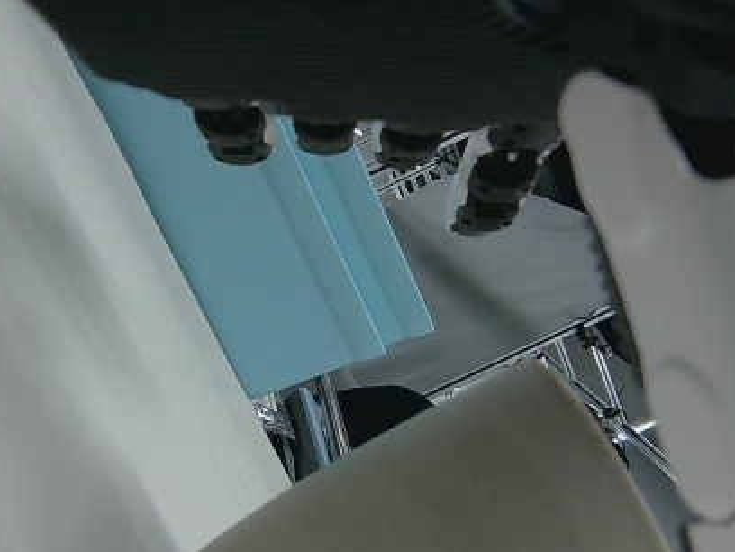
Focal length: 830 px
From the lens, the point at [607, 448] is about 15.8 cm away.
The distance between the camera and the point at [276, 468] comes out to 47.8 cm.
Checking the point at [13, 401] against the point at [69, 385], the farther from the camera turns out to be the point at [69, 385].
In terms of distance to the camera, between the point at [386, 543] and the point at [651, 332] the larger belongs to the point at [386, 543].
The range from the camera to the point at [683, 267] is 7.6 cm.
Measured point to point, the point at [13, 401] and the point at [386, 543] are 8.5 cm apart.
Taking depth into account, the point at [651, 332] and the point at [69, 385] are 16.8 cm apart.
